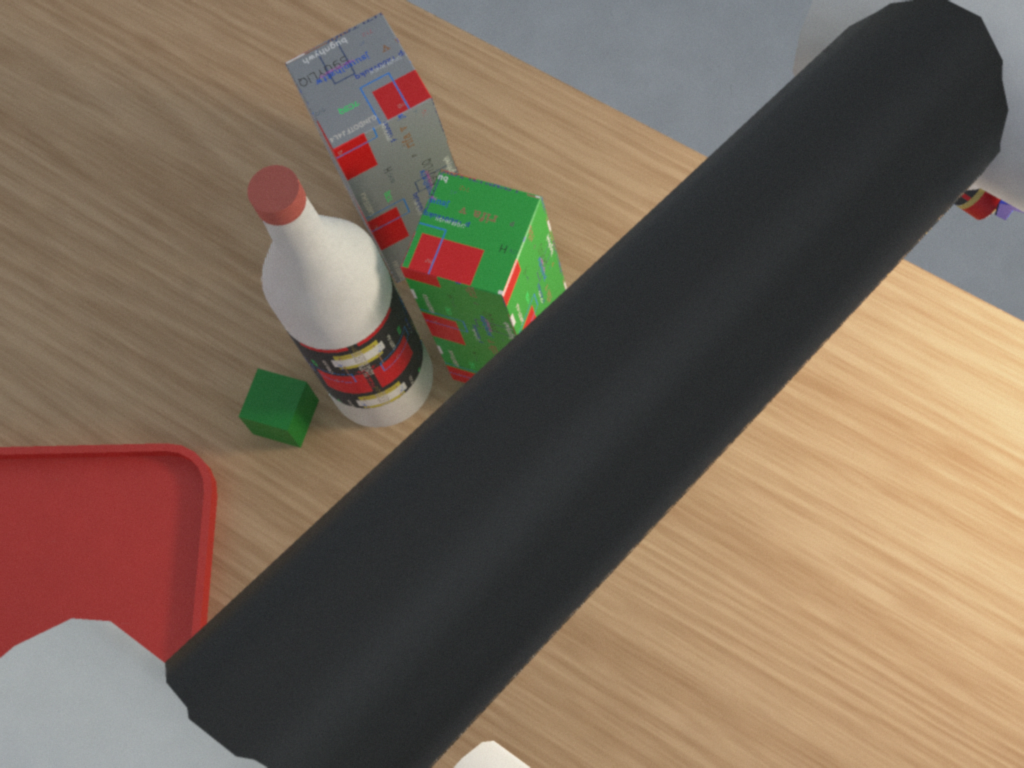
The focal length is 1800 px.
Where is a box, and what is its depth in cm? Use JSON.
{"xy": [376, 129], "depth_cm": 113.4}
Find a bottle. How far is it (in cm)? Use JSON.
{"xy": [339, 305], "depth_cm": 110.2}
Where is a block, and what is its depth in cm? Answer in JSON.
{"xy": [279, 407], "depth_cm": 125.9}
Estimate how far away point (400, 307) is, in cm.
118.1
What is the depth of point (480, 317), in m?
1.143
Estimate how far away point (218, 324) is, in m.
1.331
